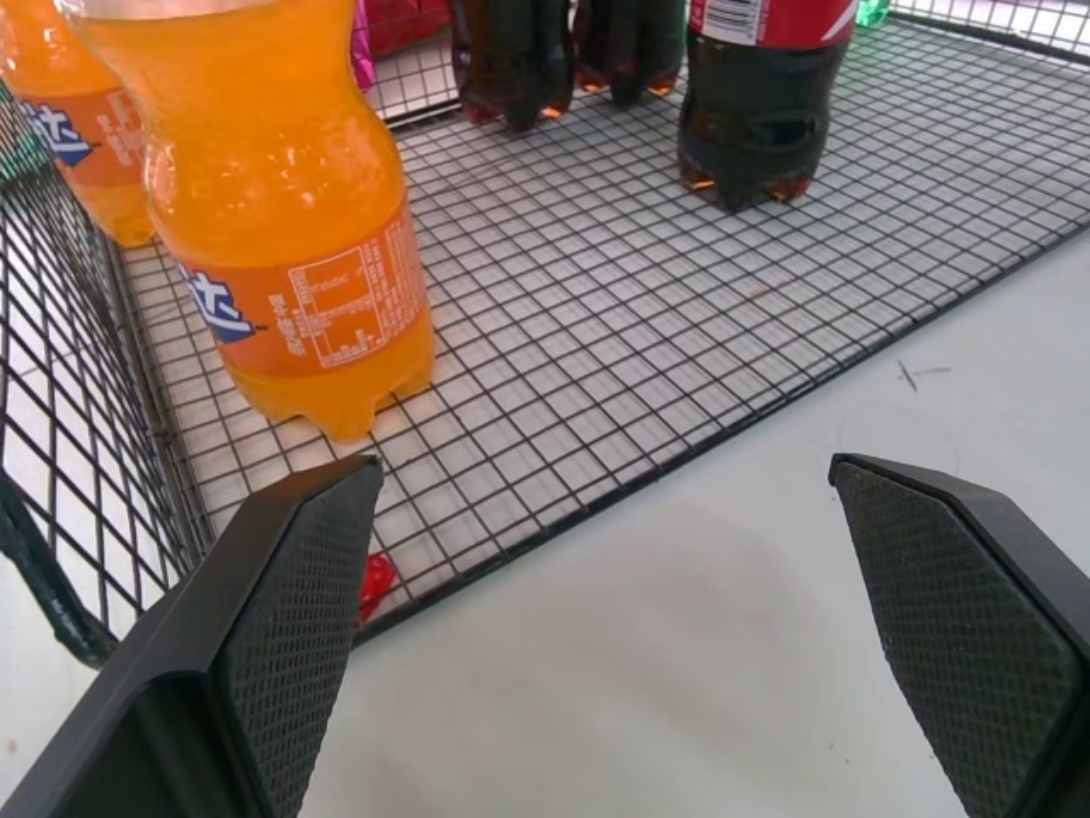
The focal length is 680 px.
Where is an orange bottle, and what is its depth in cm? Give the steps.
Position in the image: (280, 220)
Edges: (163, 243), (395, 148)
Apparent size = √((395 - 163)² + (243 - 148)²) = 251 px
Physical size ≈ 6.0 cm
Depth = focal length · physical size / apparent size = 680 · 6.0 / 251 = 16.3 cm
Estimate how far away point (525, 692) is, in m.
0.15
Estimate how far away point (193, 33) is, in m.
0.13
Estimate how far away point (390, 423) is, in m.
0.21
